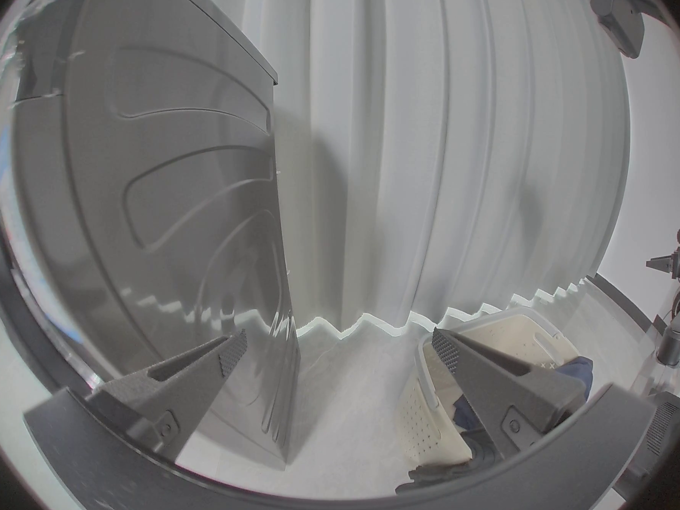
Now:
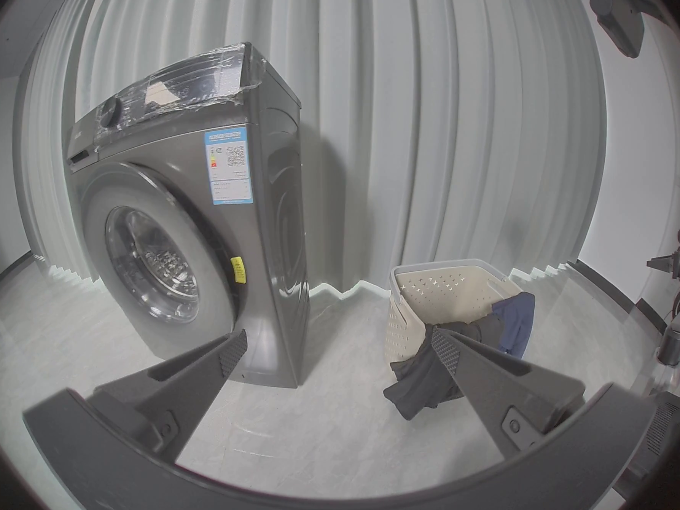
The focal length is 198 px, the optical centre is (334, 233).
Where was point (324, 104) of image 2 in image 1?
[315, 83]
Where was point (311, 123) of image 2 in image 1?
[297, 114]
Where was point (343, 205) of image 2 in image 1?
[343, 226]
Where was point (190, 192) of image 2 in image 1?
out of view
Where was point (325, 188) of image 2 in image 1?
[317, 201]
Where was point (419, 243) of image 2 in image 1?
[441, 270]
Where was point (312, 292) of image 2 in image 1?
[302, 331]
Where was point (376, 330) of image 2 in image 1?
[385, 387]
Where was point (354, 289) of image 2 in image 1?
[356, 325]
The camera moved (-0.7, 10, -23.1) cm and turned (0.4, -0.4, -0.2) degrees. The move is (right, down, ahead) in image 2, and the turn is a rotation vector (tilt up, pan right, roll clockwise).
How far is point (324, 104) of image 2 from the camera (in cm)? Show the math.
Match in image 1: (315, 83)
Lens distortion: too large to triangulate
Depth by eye ≈ 70.0 cm
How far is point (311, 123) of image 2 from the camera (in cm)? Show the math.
Match in image 1: (297, 114)
Lens distortion: too large to triangulate
Depth by eye ≈ 70.7 cm
